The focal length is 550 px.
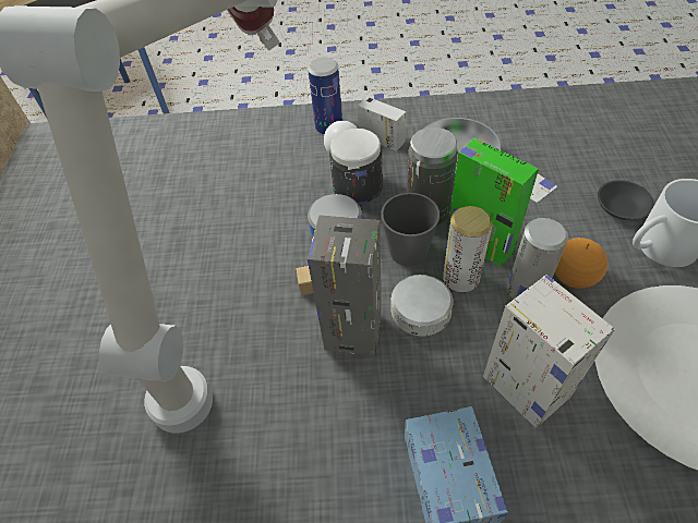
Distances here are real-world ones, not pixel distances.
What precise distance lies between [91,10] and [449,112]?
750 mm

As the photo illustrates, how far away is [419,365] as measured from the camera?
0.734 meters

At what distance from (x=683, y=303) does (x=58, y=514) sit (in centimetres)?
84.3

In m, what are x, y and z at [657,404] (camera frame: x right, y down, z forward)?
(0.381, 0.177, 0.679)

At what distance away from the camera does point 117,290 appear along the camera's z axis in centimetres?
52.8

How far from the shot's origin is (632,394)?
0.682 m

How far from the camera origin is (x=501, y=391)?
698 mm

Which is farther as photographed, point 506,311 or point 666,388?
point 666,388

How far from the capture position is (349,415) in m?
0.697

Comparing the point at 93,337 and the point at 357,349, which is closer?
the point at 357,349

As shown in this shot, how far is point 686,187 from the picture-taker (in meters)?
0.792

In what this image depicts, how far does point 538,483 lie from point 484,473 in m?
0.092

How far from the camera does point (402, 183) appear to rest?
3.085 ft

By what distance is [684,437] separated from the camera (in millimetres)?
648

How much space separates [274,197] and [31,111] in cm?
210.0

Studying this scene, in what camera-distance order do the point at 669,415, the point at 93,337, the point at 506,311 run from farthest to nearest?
the point at 93,337
the point at 669,415
the point at 506,311

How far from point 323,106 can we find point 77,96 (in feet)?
1.914

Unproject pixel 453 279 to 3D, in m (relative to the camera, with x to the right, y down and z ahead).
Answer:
(0.148, 0.025, 0.779)

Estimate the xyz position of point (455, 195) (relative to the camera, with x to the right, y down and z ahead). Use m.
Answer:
(0.153, -0.095, 0.790)

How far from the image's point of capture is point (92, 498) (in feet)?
2.143

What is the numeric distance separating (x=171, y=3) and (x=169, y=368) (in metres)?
0.364

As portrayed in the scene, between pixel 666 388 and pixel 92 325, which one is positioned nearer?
pixel 666 388

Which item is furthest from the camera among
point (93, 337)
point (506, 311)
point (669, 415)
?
point (93, 337)
